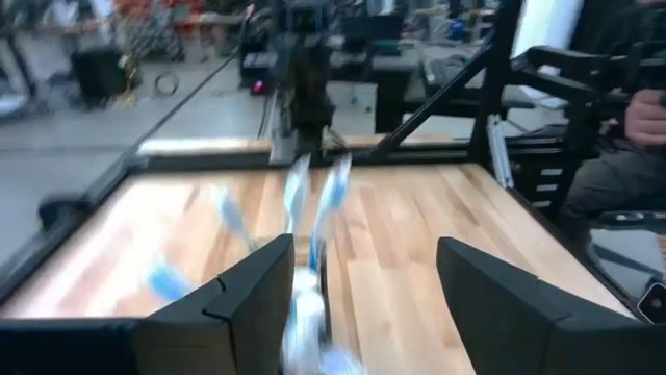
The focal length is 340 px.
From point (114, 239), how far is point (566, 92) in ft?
3.091

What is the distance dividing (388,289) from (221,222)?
298 mm

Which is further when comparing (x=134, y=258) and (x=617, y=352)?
(x=134, y=258)

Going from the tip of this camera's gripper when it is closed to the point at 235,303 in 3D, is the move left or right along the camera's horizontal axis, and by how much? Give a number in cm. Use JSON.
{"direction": "left", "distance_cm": 2.9}

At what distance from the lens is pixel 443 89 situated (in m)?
0.659

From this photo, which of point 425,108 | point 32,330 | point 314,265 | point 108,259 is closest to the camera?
point 32,330

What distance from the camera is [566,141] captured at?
0.772m

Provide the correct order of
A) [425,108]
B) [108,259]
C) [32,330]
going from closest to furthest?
1. [32,330]
2. [108,259]
3. [425,108]

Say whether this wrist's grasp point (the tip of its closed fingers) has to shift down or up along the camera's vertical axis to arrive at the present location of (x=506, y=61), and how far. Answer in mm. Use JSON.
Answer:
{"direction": "up", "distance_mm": 252}

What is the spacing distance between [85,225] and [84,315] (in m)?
0.203

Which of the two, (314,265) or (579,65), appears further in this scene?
(579,65)

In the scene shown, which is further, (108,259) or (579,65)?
(579,65)

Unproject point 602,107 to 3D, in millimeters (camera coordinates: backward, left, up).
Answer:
(-704, -562, 175)

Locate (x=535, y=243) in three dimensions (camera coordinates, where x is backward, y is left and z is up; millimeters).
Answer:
(-517, -308, -81)

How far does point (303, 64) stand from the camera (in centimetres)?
50.1

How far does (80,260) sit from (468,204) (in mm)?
629

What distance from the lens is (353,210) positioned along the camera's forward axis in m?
0.596

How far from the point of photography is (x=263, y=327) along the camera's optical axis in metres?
0.077

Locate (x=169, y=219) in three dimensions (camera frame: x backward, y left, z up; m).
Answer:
(-0.571, 0.284, -0.049)

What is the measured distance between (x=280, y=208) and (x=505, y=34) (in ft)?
1.619

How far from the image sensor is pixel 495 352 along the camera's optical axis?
7.5 centimetres

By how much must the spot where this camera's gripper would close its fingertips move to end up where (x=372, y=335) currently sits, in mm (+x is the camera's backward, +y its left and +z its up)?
(-274, -31, -147)

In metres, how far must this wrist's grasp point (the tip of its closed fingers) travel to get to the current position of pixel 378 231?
0.443

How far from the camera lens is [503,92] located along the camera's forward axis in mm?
644

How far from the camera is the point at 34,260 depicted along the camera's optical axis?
46.0 centimetres

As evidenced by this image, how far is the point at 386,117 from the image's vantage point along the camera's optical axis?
972 millimetres

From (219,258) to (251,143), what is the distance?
362 mm
